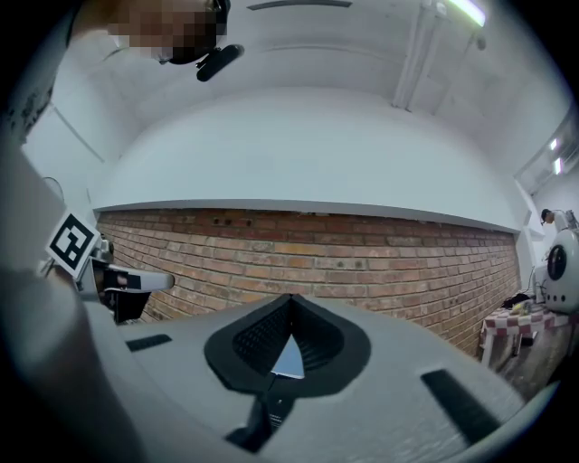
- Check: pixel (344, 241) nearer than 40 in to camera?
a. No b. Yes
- b
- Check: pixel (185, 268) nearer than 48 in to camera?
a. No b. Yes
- b
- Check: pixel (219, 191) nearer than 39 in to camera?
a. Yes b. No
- a
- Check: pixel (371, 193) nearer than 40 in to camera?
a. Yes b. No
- a
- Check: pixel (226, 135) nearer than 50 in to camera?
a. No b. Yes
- b
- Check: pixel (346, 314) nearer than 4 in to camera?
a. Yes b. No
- a
